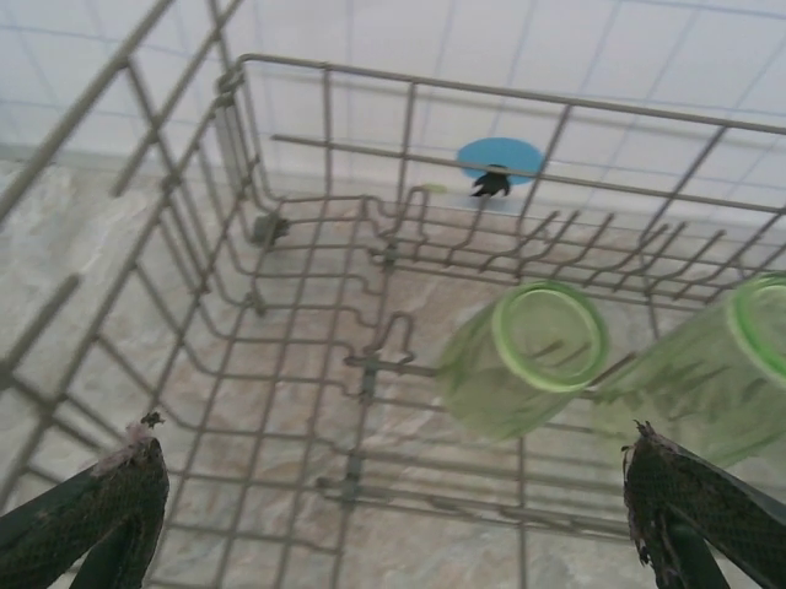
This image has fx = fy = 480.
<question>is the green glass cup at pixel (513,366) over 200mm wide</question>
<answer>no</answer>
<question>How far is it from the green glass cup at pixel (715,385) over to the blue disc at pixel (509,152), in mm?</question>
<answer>321mm</answer>
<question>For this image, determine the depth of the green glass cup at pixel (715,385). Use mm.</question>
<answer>232mm</answer>
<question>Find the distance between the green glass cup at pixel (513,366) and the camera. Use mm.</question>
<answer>246mm</answer>
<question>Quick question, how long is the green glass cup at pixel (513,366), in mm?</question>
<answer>108mm</answer>
